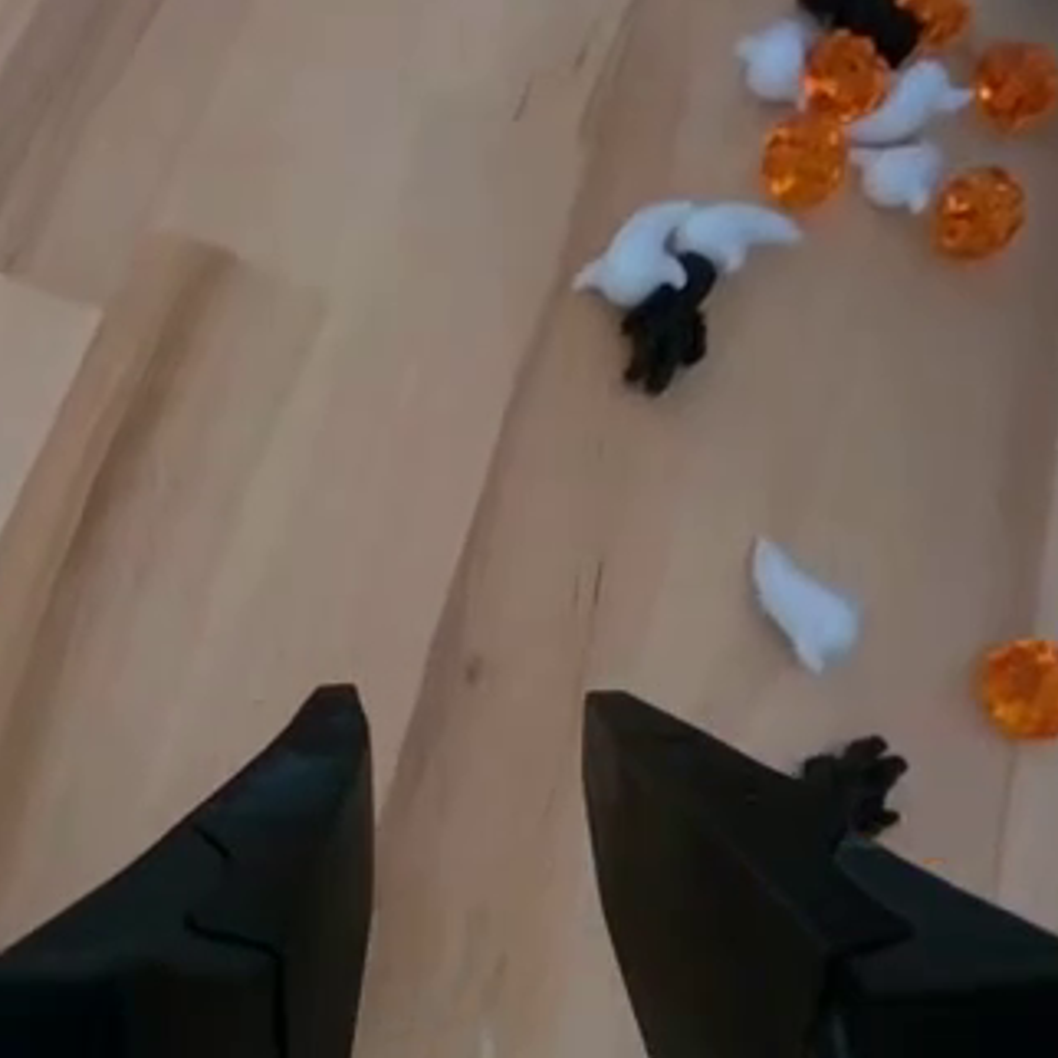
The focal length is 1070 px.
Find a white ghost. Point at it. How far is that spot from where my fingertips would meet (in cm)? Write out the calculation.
Where the fingertips would meet: at (503, 750), depth ≈ 11.0 cm
White ghost: at (809, 609), depth ≈ 23.8 cm
Forward = object depth − fingertip depth = 23.8 − 11.0 = 12.8 cm
Right of the fingertips ≈ 8.1 cm
Down from the fingertips ≈ -0.9 cm
Distance = √(forward² + right² + down²) = √(12.8² + 8.1² + (-0.9)²) = 15.2 cm
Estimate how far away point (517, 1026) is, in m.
0.211
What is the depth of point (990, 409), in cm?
27.1
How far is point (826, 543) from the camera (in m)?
0.252
